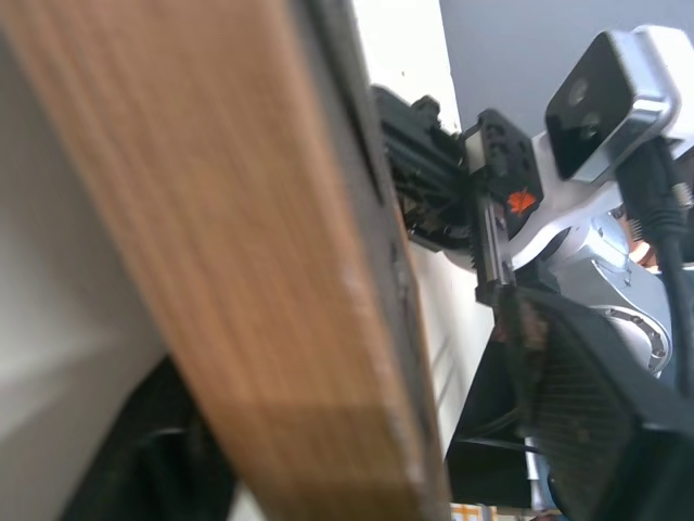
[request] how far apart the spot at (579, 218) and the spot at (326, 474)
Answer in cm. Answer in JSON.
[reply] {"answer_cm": 15.4}
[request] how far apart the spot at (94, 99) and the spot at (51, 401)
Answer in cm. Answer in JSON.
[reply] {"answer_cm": 4.7}
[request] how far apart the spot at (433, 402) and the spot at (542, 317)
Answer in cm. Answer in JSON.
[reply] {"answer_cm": 2.8}
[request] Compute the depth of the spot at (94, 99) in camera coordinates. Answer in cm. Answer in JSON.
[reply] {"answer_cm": 5.0}
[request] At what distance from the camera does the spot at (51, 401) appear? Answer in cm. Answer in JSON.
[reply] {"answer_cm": 6.5}
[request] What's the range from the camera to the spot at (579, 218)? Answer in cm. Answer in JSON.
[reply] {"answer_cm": 17.1}
